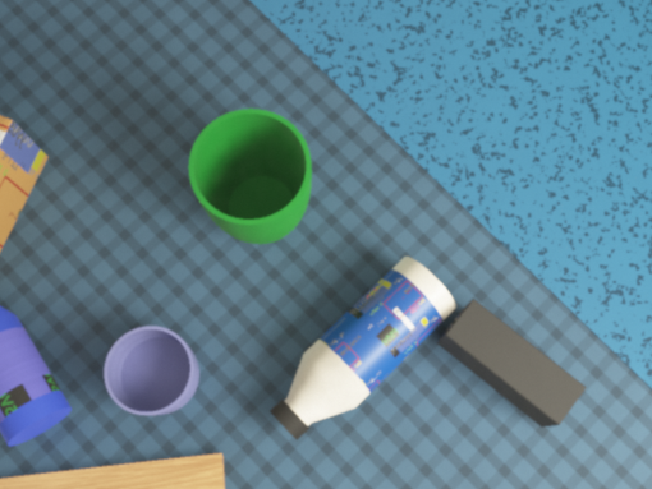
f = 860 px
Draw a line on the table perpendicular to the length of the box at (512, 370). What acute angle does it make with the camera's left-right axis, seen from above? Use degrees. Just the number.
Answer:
50
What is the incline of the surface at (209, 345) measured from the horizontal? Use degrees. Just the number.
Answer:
0
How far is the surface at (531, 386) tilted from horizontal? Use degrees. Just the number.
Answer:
0
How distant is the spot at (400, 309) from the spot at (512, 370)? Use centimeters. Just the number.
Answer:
9.3
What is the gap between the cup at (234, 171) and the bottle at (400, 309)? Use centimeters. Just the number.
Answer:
7.6
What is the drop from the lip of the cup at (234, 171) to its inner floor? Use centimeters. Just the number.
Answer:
10.7
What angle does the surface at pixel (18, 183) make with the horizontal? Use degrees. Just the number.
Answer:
90
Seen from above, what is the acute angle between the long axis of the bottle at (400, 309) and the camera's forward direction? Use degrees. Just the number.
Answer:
47
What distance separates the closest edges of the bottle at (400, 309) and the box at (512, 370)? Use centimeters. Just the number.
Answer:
0.5
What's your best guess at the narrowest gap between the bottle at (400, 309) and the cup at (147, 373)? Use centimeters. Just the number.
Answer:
6.0
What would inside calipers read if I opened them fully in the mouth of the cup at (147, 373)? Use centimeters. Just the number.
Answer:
6.0
